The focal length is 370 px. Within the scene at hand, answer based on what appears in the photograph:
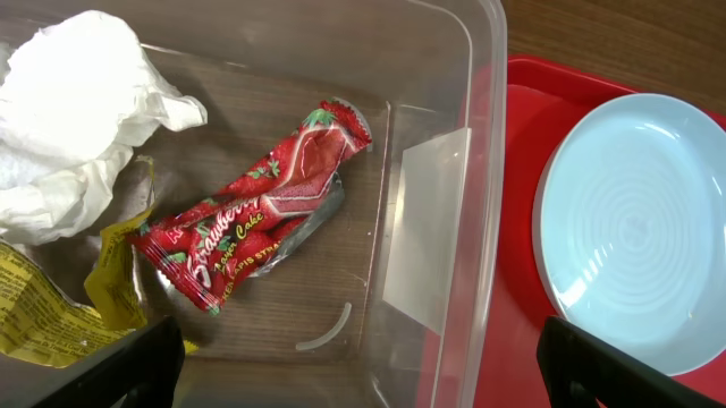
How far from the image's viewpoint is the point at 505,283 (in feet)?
0.78

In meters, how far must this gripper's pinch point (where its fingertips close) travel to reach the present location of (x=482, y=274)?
0.05

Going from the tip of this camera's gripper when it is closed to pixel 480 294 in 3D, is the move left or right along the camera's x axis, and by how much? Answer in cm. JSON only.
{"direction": "right", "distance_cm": 4.1}

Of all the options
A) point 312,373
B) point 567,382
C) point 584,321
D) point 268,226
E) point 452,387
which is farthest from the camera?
point 584,321

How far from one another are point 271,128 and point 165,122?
6.3cm

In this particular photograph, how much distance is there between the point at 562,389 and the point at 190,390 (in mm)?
182

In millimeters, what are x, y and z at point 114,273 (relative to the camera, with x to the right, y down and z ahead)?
(-113, 31, 166)

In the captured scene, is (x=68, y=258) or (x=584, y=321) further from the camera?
(x=584, y=321)

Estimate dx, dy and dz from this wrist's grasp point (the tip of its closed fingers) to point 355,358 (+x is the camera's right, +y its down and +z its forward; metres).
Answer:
(-0.003, 0.055, 0.117)

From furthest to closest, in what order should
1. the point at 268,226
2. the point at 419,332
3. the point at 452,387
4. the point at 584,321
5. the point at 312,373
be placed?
the point at 584,321 > the point at 312,373 > the point at 268,226 > the point at 419,332 > the point at 452,387

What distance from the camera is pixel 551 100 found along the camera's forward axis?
25.3cm

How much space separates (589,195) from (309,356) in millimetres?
212

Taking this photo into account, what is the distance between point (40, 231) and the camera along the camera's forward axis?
168 mm

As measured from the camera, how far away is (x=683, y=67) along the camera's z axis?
28.6cm

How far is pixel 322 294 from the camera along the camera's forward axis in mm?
211

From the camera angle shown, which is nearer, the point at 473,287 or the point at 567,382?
the point at 567,382

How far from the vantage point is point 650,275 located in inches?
10.19

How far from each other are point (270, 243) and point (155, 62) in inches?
4.65

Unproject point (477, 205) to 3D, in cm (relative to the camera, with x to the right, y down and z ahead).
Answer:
(4.1, 0.0, 13.2)

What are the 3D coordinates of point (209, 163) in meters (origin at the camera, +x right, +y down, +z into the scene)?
(-0.085, -0.023, 0.202)

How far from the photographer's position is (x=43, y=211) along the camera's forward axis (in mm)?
165

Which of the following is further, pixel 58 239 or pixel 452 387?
pixel 58 239

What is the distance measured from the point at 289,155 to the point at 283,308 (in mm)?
85

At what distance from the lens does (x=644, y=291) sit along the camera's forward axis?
0.842ft

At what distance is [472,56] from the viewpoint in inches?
5.67

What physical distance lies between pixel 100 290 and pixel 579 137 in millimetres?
286

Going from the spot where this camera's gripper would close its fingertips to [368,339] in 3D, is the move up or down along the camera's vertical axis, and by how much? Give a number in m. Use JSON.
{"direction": "down", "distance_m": 0.045}
